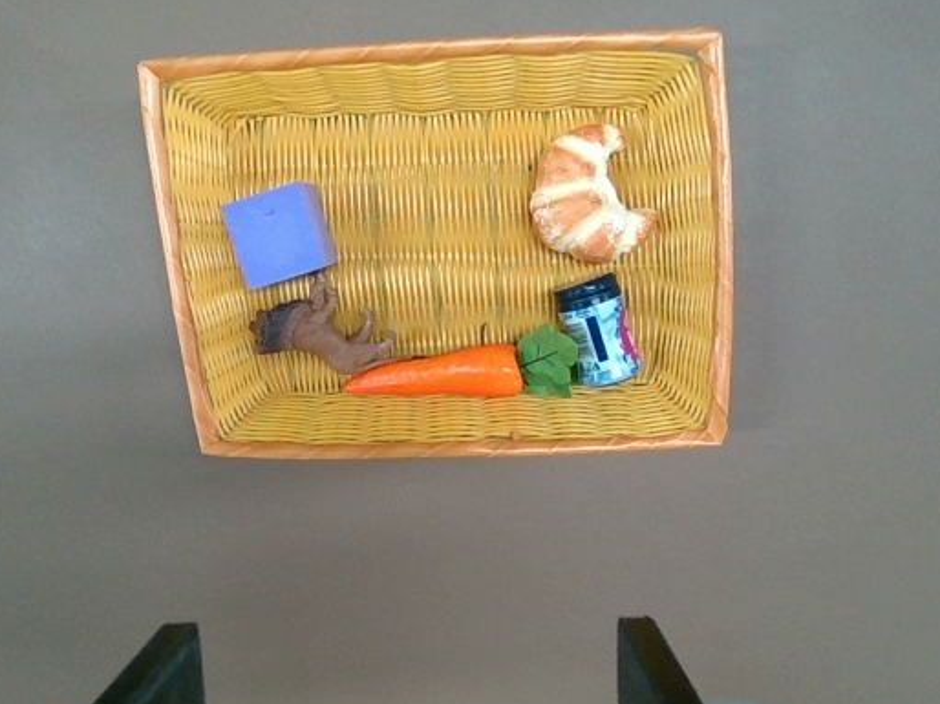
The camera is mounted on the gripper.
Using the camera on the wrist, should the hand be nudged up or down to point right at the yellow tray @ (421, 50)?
up
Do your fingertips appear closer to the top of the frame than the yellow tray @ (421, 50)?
no
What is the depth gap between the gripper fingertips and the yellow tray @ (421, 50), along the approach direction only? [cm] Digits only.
32.3
